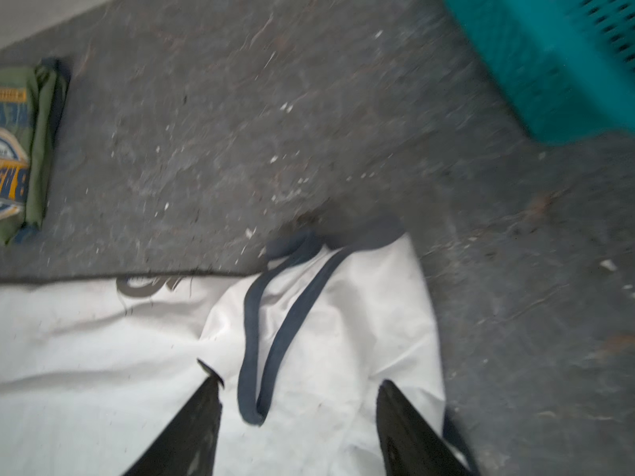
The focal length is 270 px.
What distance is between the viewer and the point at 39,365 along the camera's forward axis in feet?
1.025

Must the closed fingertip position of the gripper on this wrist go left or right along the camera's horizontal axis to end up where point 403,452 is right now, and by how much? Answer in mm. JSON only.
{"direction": "right", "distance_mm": 29}

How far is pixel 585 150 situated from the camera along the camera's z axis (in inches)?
8.46

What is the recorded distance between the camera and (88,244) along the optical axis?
12.45 inches

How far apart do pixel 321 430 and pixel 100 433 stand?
0.830 feet

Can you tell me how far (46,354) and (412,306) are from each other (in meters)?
0.431

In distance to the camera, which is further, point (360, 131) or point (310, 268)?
point (360, 131)

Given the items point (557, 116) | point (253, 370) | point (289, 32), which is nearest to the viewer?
point (557, 116)

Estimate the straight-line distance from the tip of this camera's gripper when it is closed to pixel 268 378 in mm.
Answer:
163

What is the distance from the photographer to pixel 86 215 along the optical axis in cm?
32.2

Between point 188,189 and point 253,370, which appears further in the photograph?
point 188,189

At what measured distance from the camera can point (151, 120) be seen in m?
0.315

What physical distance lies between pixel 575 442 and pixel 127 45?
1.929ft

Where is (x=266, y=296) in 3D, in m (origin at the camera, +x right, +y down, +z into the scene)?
(-0.048, 0.051, 0.242)

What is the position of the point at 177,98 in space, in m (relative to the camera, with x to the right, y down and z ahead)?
(-0.168, -0.156, 0.309)

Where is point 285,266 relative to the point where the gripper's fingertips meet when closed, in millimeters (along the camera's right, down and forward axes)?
(-24, -26, 147)

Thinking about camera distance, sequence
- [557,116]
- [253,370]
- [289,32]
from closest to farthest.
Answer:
[557,116] < [253,370] < [289,32]

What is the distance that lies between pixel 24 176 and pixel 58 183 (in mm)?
33

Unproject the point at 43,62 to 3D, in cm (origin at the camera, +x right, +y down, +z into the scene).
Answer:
(-37.0, -22.2, 33.6)

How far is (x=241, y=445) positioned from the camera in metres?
0.246

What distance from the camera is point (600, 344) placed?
20.0 centimetres

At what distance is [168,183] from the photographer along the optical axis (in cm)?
29.9

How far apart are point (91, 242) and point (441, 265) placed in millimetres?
393

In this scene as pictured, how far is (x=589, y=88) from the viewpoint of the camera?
13.4 cm

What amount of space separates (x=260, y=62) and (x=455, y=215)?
249 mm

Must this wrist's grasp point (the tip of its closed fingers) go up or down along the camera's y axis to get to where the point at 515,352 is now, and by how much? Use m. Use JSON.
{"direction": "down", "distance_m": 0.030}
